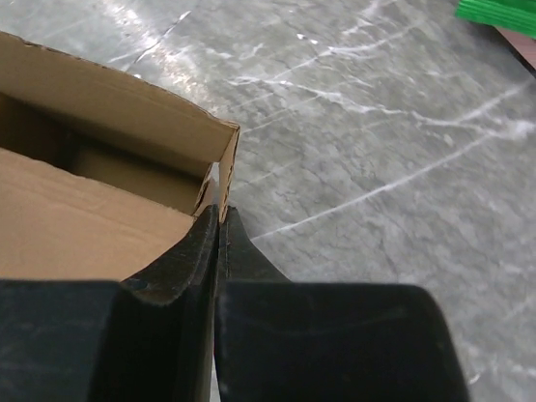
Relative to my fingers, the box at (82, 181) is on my left.
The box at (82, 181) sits 6.4 inches from the camera.
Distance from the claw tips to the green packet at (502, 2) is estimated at 8.7 inches.
